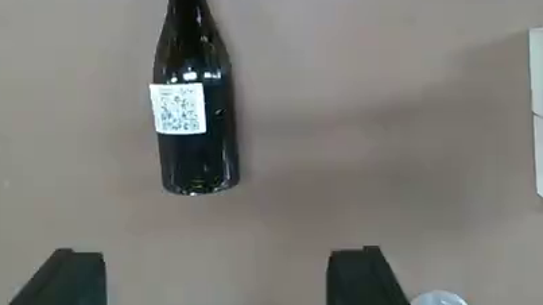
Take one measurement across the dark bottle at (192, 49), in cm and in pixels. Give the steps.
Real span: about 7.1 cm
Opposite edges: (156, 53), (225, 47)
Span in pixels = sqrt((225 - 156)^2 + (53 - 47)^2) = 69 px
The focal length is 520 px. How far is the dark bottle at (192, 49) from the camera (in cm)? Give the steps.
Depth = focal length * real span / span in pixels = 520 * 7.1 / 69 = 53.5 cm
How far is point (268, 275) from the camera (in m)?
0.64
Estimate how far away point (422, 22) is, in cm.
59.0
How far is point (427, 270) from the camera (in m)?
0.64
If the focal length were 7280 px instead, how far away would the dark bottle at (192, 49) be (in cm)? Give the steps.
Depth = focal length * real span / span in pixels = 7280 * 7.1 / 69 = 749.1 cm
